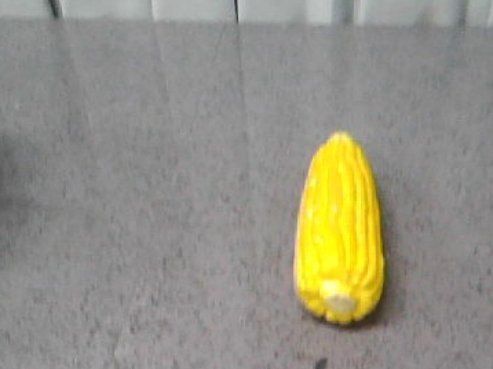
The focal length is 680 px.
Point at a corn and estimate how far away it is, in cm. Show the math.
Position in the image: (339, 259)
Opposite edges: (298, 227), (379, 227)
Size in pixels = 379 - 298 = 81 px
Physical size ≈ 4.7 cm
Distance from the camera = focal length × physical size / size in pixels = 680 × 4.7 / 81 = 39.5 cm
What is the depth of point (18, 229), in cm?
45.4
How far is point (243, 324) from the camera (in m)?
0.388
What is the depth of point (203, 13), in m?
0.729
